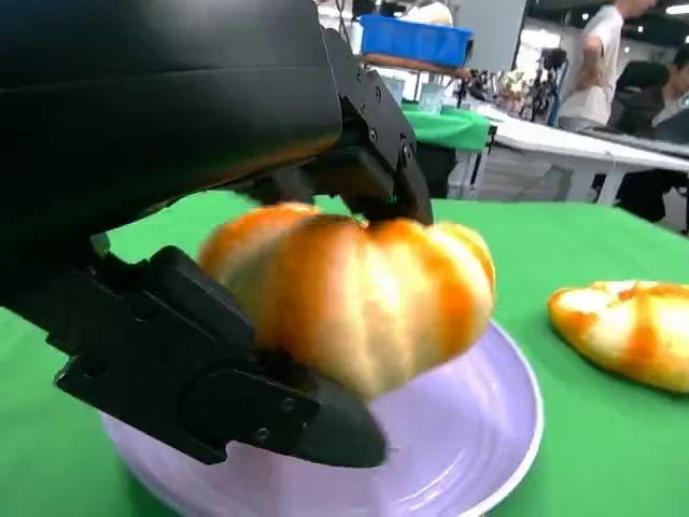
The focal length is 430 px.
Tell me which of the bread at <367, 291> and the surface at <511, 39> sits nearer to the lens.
The bread at <367, 291>
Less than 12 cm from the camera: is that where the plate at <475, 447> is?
Nope
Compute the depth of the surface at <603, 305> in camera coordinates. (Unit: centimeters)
Approx. 25.8 cm
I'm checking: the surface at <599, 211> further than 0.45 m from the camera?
Yep
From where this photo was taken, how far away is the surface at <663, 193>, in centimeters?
Approx. 235.8 cm
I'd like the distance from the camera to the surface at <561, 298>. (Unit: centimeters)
Approx. 27.7 cm
